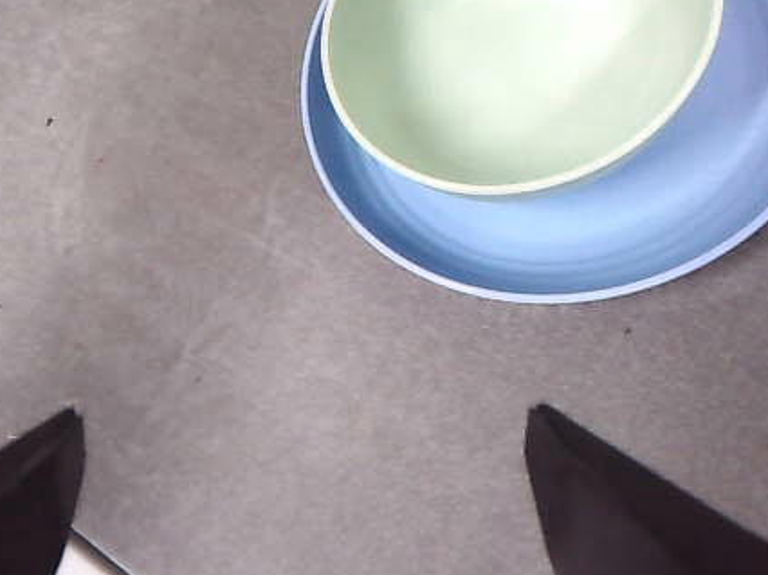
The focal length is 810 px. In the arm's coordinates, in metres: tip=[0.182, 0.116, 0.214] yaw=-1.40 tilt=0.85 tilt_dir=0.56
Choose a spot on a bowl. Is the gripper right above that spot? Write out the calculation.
Bowl: at (520, 17)
Spot straight below the gripper: (519, 519)
Gap right in the picture ~ 0.020 m
Gap up in the picture ~ 0.205 m
Picture right, in the arm's axes = (cos(yaw), sin(yaw)) = (cos(-1.40), sin(-1.40)) = (0.170, -0.985)
Picture up, in the arm's axes = (-sin(yaw), cos(yaw)) = (0.985, 0.170)
Move = gap right * picture right + gap up * picture up = 0.020 * (0.170, -0.985) + 0.205 * (0.985, 0.170) = (0.205, 0.015) m
Goal = tip + move = (0.182, 0.116) + (0.205, 0.015) = (0.387, 0.131) m
Distance to move = sqrt(0.205**2 + 0.015**2) = 0.206 m
Lined up (within 0.02 m)? 0.206 >= 0.02, so no
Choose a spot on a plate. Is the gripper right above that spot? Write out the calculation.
Plate: at (723, 197)
Spot straight below the gripper: (519, 519)
Gap right in the picture ~ 0.083 m
Gap up in the picture ~ 0.109 m
Picture right, in the arm's axes = (cos(yaw), sin(yaw)) = (cos(-1.40), sin(-1.40)) = (0.170, -0.985)
Picture up, in the arm's axes = (-sin(yaw), cos(yaw)) = (0.985, 0.170)
Move = gap right * picture right + gap up * picture up = 0.083 * (0.170, -0.985) + 0.109 * (0.985, 0.170) = (0.121, -0.063) m
Goal = tip + move = (0.182, 0.116) + (0.121, -0.063) = (0.303, 0.053) m
Distance to move = sqrt(0.121**2 + (-0.063)**2) = 0.136 m
Lined up (within 0.02 m)? 0.136 >= 0.02, so no
